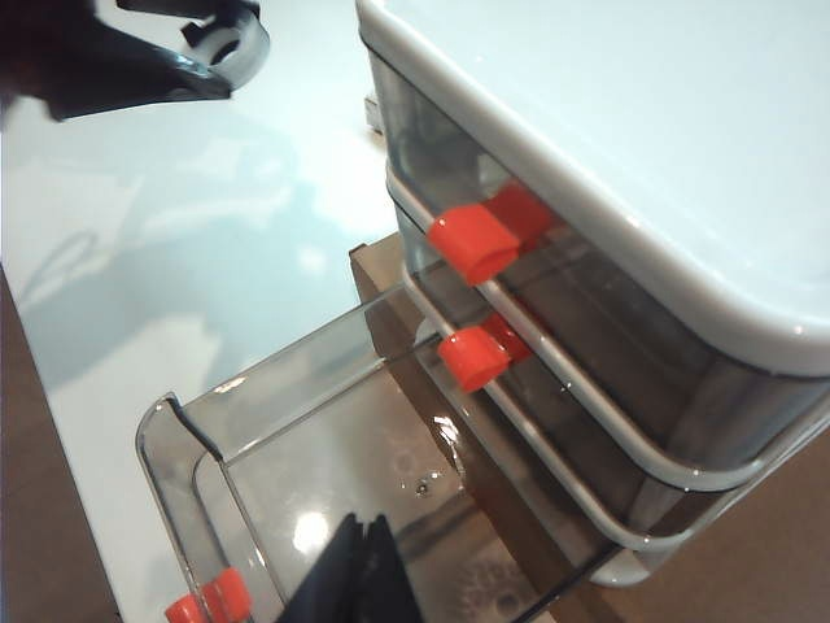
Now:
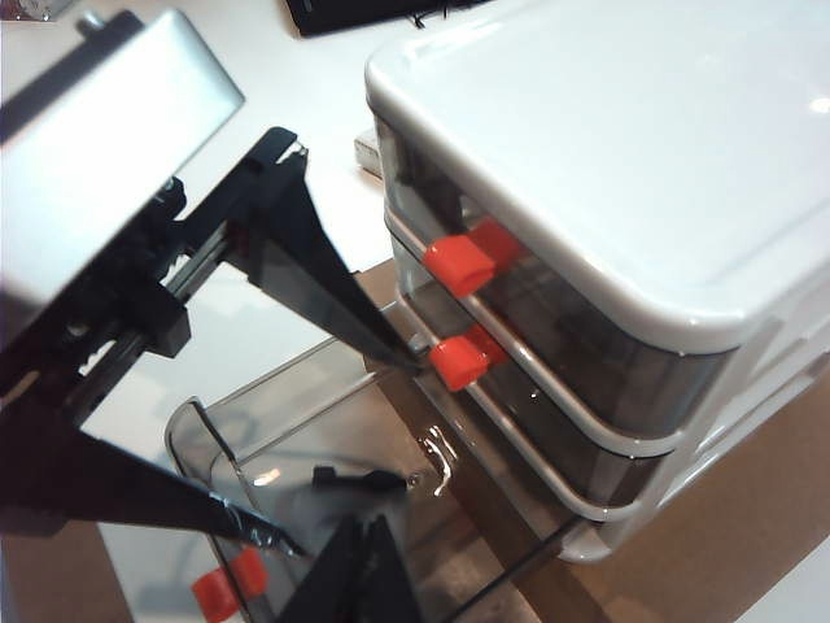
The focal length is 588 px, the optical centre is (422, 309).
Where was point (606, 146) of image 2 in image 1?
[672, 85]
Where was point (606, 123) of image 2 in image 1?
[671, 56]
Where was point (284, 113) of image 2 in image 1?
[293, 73]
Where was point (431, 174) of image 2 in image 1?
[440, 127]
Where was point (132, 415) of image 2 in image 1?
[127, 397]
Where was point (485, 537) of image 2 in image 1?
[503, 539]
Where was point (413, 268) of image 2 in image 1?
[421, 243]
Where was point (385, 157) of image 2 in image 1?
[386, 107]
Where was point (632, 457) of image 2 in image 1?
[686, 489]
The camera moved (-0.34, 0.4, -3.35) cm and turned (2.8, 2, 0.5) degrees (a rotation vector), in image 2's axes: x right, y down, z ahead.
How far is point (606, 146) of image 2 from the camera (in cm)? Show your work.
Same point in image 1: (672, 85)
Lens distortion: small
Without the rotation = (672, 85) rotated by (-2.8, -2, -0.5) degrees = (642, 118)
Disparity in x = 642 - 606 = 36 px
Pixels from centre = 642 - 422 = 220 px
Depth = (focal length * move right - pixels from centre * move ahead) / disparity = (588 * (-0.34) - 220 * (-3.35)) / 36 = (-199.92 - (-737)) / 36 = 537.08 / 36 = 14.9 cm
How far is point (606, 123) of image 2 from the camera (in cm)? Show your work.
Same point in image 1: (671, 56)
Lens distortion: small
Without the rotation = (671, 56) rotated by (-2.8, -2, -0.5) degrees = (641, 91)
Disparity in x = 641 - 606 = 35 px
Pixels from centre = 641 - 422 = 219 px
Depth = (focal length * move right - pixels from centre * move ahead) / disparity = (588 * (-0.34) - 219 * (-3.35)) / 35 = (-199.92 - (-733.65)) / 35 = 533.73 / 35 = 15.2 cm
